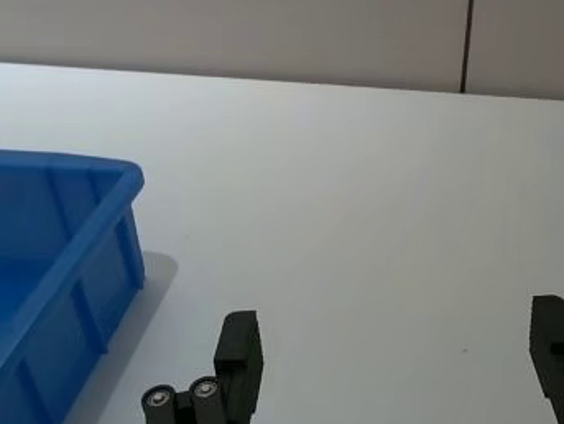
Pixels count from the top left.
true distance point x=362, y=35 to point x=286, y=63: 7.5 cm
point x=216, y=263 distance from point x=290, y=155: 12.0 cm
point x=546, y=76 camera range: 52.6 cm
nearest pick (point x=352, y=276, point x=286, y=63): point x=352, y=276
nearer item, point x=91, y=271 vs point x=216, y=263: point x=91, y=271
point x=290, y=155 depth from viewpoint: 48.1 cm
sensor-to-point x=362, y=35 distance: 54.3 cm
